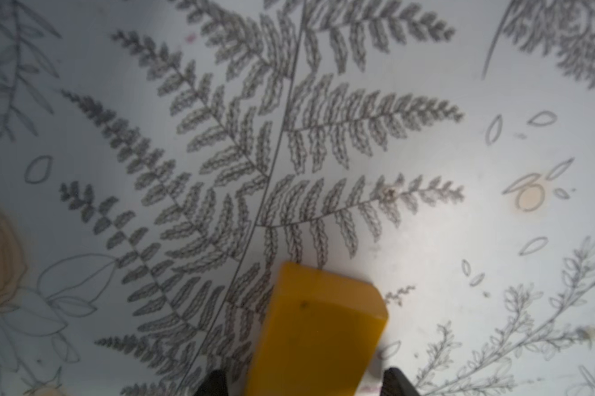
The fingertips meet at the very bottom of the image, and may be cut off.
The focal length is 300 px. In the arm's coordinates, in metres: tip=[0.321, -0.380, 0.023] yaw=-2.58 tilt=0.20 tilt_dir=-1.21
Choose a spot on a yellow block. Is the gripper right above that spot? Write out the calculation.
Yellow block: at (327, 316)
Spot straight below the gripper: (301, 382)
Gap right in the image ≈ 0.006 m
Gap up in the image ≈ 0.029 m
Image right, in the arm's axes = (cos(yaw), sin(yaw)) = (cos(-2.58), sin(-2.58)) = (-0.846, -0.533)
Image up, in the arm's axes = (-sin(yaw), cos(yaw)) = (0.533, -0.846)
Move = gap right × image right + gap up × image up = 0.006 × (-0.846, -0.533) + 0.029 × (0.533, -0.846) = (0.010, -0.028) m
Target = tip + move = (0.321, -0.380) + (0.010, -0.028) = (0.331, -0.408) m
Distance to move = √(0.010² + (-0.028)²) = 0.030 m
Lined up (within 0.02 m)? 0.030 ≥ 0.02, so no
